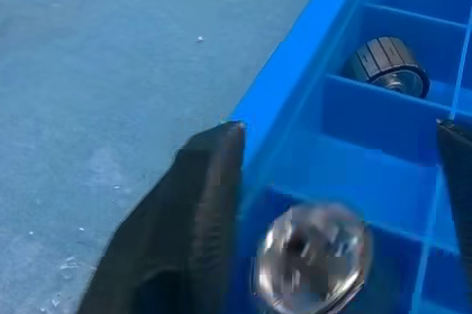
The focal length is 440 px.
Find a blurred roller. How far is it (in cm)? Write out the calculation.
Pixel: (311, 261)
Edge pixels: (254, 262), (369, 269)
Size in pixels = √((369 − 254)² + (269 − 262)²) = 115 px
Physical size ≈ 3.1 cm
Depth = focal length × physical size ÷ size in pixels = 440 × 3.1 ÷ 115 = 11.9 cm
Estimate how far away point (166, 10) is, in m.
0.28
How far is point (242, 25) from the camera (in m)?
0.27
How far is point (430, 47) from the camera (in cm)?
20.7
